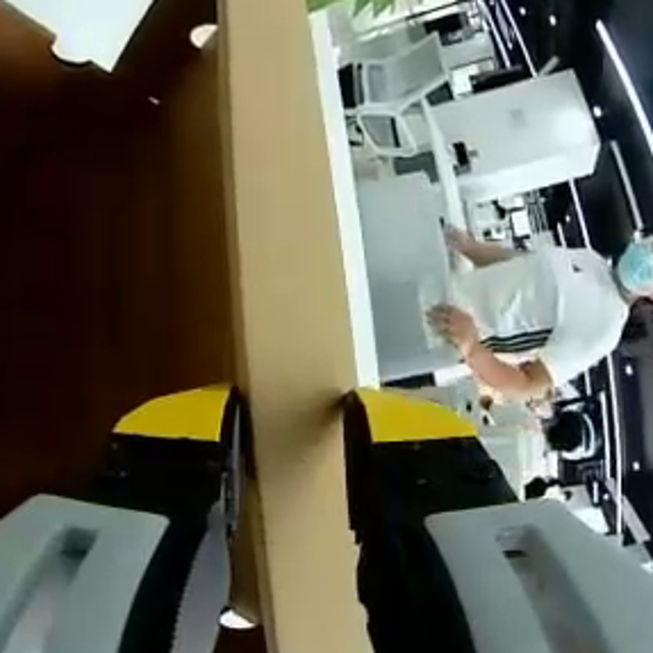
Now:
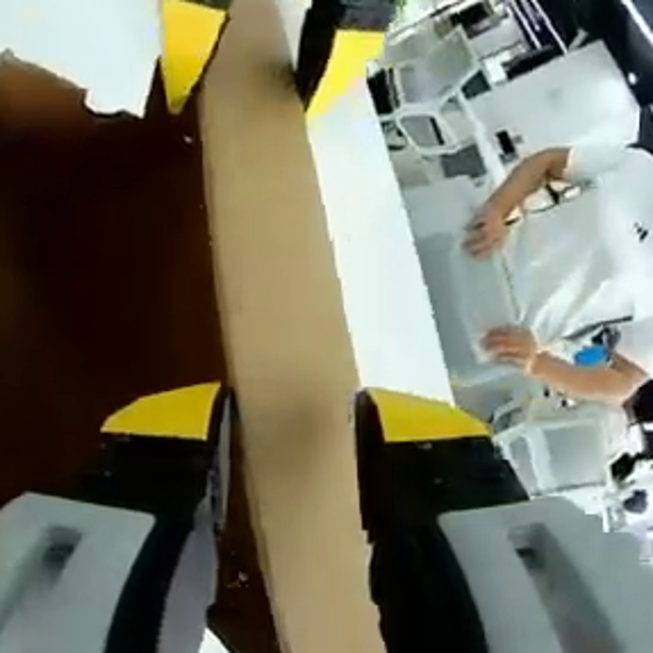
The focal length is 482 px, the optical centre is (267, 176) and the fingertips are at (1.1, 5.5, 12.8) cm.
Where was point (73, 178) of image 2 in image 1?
[32, 134]
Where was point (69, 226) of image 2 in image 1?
[19, 184]
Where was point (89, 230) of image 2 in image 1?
[42, 191]
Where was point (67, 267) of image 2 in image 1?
[10, 228]
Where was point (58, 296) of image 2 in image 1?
out of view
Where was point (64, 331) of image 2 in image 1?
[1, 295]
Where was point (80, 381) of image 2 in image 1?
[23, 355]
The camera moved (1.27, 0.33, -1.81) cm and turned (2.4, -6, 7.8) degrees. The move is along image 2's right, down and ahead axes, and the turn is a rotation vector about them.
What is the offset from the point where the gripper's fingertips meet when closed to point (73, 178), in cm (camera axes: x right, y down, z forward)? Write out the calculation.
In image 1: (32, 134)
Lens distortion: too large to triangulate
Depth: about 30.0 cm
Right of the camera: about -12.7 cm
Down from the camera: about 0.1 cm
From the fingertips = (right, down, depth) - fingertips = (-12.7, 0.1, 30.0) - (1.1, 5.5, 12.8) = (-13.8, -5.4, 17.2) cm
Would closing now pinch that exact spot? no
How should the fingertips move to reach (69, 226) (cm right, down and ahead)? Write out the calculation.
In image 1: (19, 184)
Lens distortion: too large to triangulate
Depth: about 30.1 cm
Right of the camera: about -13.2 cm
Down from the camera: about 3.3 cm
From the fingertips = (right, down, depth) - fingertips = (-13.2, 3.3, 30.1) - (1.1, 5.5, 12.8) = (-14.3, -2.2, 17.3) cm
Would closing now pinch that exact spot? no
